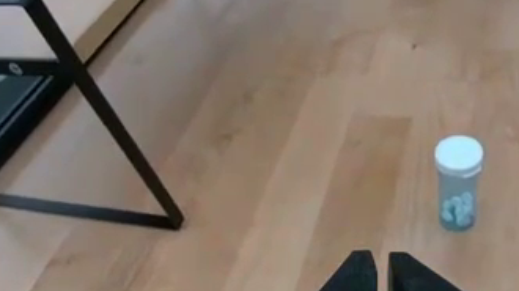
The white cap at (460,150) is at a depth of 28 centimetres.
